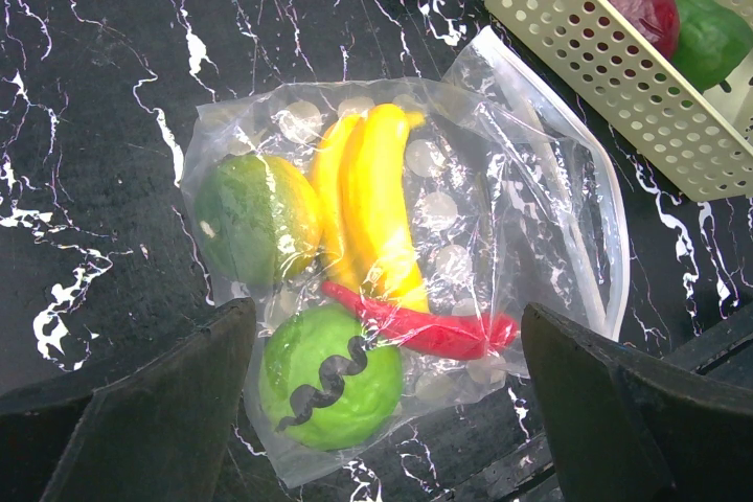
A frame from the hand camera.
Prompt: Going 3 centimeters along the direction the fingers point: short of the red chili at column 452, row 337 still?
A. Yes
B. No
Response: A

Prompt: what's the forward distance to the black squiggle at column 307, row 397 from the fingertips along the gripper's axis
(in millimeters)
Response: 7 millimeters

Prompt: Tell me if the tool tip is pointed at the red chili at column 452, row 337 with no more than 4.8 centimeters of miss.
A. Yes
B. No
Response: B

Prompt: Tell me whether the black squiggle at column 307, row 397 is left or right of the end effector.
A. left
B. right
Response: A

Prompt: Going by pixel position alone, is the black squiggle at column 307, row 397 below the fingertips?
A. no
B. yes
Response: B

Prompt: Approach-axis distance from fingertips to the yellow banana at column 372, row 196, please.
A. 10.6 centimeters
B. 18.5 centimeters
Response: A

